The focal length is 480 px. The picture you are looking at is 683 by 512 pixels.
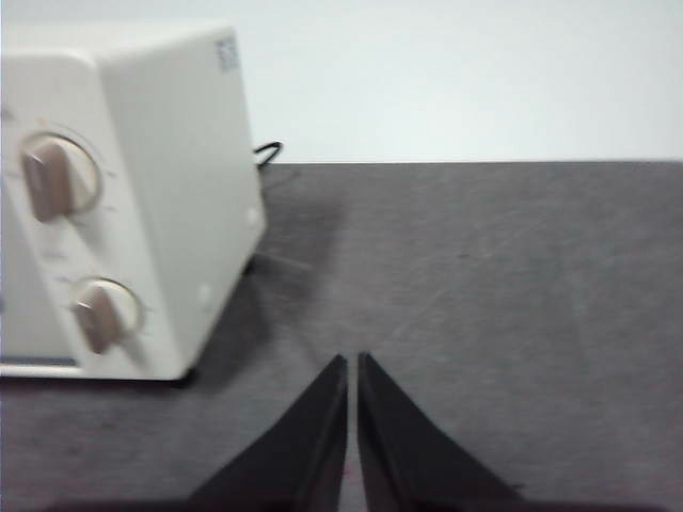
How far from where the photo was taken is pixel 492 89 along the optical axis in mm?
634

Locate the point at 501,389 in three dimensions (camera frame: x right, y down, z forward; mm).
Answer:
(94, 84, 300)

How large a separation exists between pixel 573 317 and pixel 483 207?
211 millimetres

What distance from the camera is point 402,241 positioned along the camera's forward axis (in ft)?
1.581

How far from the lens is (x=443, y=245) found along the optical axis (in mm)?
470

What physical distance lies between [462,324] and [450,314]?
0.015 meters

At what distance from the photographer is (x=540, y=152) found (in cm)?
66.6

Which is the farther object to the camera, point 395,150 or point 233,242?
point 395,150

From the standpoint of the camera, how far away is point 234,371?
32.3 cm

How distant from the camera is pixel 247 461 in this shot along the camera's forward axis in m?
0.075

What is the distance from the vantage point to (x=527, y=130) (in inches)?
25.75

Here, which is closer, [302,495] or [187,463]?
[302,495]

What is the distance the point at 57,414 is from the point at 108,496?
0.079m

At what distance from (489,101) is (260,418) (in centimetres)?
52.2

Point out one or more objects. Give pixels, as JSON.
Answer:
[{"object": "black cord", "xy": [273, 146]}]

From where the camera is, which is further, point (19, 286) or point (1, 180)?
point (19, 286)

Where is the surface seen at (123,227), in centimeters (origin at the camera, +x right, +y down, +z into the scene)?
(-11.0, -1.3, 23.3)

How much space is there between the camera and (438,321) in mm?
363
